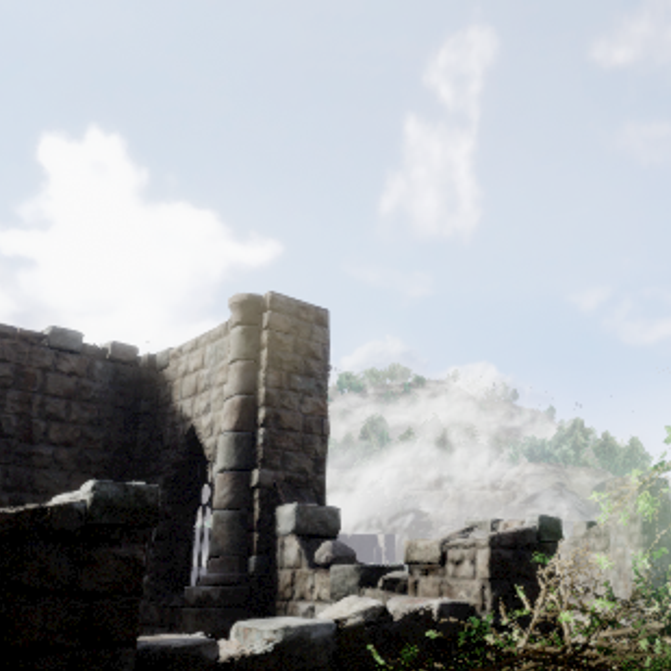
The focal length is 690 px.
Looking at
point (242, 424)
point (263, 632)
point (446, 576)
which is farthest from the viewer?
point (242, 424)

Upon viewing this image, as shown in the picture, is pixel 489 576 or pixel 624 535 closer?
pixel 489 576

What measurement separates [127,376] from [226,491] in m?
5.37

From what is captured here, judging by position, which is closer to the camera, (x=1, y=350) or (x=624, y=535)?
(x=1, y=350)

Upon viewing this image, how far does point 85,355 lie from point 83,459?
7.02ft

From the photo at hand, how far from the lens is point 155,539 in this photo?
13.9m

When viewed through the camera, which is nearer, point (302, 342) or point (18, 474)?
point (302, 342)

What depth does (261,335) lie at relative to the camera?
12.1 meters

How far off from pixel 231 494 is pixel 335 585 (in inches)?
102

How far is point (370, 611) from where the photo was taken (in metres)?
6.55

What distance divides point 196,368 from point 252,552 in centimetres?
457

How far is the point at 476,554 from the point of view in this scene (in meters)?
7.28

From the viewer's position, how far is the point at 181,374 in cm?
1475

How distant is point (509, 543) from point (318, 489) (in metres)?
4.93

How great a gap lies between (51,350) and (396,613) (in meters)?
10.1

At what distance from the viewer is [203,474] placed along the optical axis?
565 inches

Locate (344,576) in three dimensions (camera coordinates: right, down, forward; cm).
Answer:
(14, 328, 935)

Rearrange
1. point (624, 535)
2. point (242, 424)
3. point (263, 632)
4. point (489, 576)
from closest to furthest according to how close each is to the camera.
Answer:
point (263, 632), point (489, 576), point (242, 424), point (624, 535)

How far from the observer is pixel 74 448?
14.7 meters

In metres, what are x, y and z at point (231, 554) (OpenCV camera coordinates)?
(-1.56, 3.41, 10.95)

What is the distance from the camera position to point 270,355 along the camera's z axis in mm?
11850

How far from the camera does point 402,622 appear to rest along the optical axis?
6693 mm

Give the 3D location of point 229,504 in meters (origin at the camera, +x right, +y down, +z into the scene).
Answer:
(-1.62, 2.68, 11.20)
